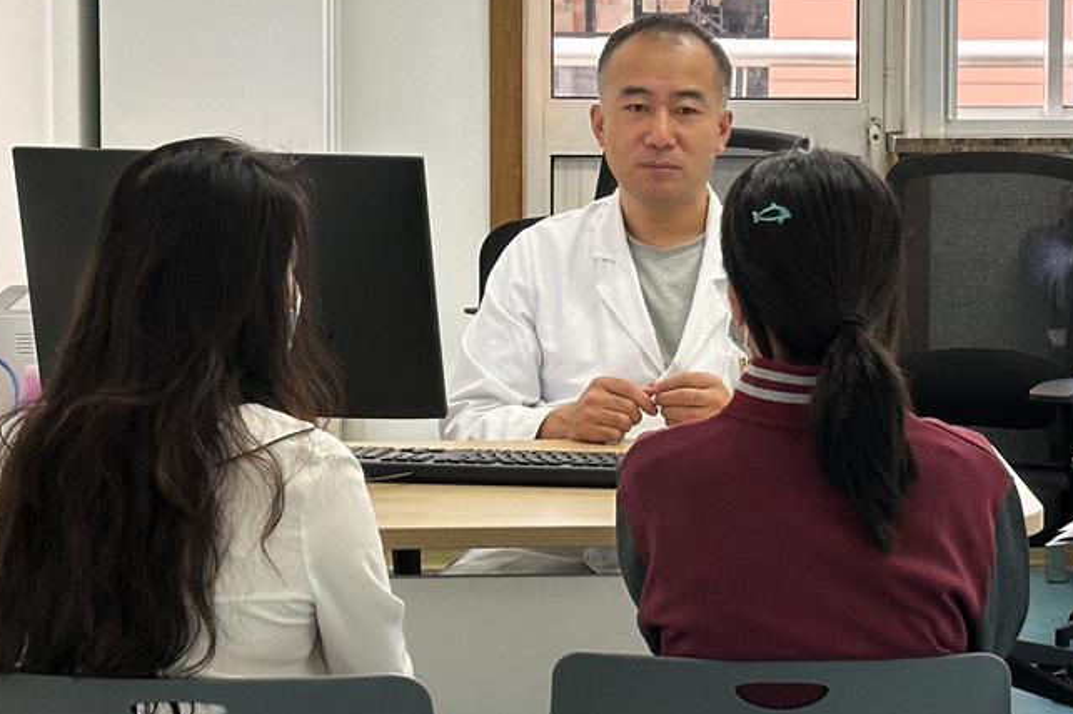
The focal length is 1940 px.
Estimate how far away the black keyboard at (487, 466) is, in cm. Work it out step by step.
Endpoints: (360, 462), (618, 469)
Real span: about 31.1 cm
Span in pixels = sqrt((618 - 360)^2 + (469 - 462)^2) = 258 px
Depth = focal length * real span / span in pixels = 1940 * 31.1 / 258 = 233.9 cm
